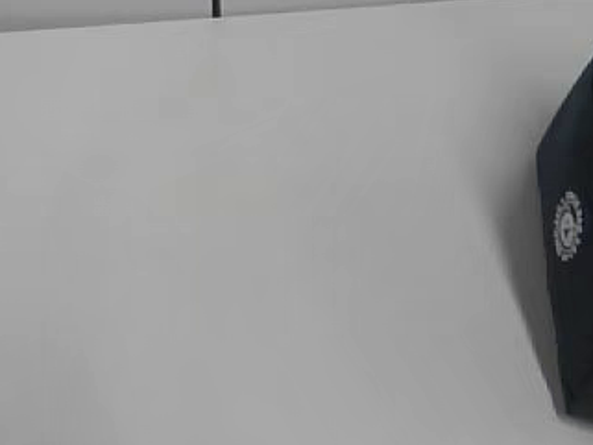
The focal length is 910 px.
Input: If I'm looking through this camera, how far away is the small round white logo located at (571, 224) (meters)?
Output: It's 0.439 meters away.
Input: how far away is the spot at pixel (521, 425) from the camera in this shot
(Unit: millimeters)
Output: About 433 millimeters from the camera.
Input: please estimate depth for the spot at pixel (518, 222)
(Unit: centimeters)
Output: Around 52.4 centimeters.
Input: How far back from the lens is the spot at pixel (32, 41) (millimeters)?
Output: About 641 millimeters from the camera.
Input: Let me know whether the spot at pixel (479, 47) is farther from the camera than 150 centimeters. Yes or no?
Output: No
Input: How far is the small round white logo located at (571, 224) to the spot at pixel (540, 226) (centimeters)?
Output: I'd say 8.4 centimeters.
